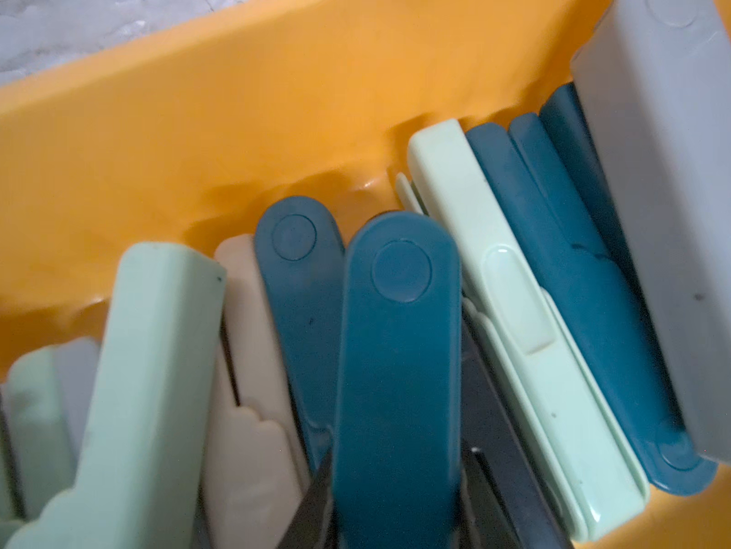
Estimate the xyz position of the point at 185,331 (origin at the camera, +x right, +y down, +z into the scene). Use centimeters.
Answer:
(-4.9, 1.5, 8.8)

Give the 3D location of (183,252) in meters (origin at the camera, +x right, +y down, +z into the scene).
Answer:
(-0.050, -0.006, 0.089)

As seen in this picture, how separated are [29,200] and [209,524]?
0.333 feet

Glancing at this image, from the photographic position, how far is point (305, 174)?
0.123m

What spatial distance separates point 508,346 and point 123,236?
0.448 ft

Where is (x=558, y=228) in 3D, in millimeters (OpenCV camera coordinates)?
(71, -15, 108)

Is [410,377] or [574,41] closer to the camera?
[410,377]

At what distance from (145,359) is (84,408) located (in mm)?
48

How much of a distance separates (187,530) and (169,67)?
11.5 centimetres

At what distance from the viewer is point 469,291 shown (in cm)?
10.2

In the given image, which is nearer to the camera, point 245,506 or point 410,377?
point 410,377

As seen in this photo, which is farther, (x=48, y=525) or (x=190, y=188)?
(x=190, y=188)

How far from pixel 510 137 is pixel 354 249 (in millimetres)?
86

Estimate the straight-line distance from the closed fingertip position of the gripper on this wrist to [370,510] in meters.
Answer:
0.026

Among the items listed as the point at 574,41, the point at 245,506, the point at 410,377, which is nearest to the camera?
the point at 410,377

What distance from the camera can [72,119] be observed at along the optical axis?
0.082 meters

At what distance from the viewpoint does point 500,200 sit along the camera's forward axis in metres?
0.110

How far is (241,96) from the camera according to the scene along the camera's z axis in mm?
91

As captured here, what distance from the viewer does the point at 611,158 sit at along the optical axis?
0.097 m

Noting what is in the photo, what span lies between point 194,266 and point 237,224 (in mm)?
42

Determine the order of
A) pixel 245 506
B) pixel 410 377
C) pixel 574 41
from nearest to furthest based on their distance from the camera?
pixel 410 377 → pixel 245 506 → pixel 574 41

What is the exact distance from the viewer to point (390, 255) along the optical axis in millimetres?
76

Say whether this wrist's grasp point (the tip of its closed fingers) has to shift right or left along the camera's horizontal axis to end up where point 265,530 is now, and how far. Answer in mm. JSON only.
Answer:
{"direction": "left", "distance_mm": 36}

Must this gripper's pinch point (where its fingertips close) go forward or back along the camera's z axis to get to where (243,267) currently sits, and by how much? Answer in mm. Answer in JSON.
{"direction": "forward", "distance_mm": 19}

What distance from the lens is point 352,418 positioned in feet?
0.233

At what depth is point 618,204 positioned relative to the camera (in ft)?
0.317

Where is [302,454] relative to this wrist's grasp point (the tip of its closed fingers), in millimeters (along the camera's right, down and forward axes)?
(-27, 0, 5)
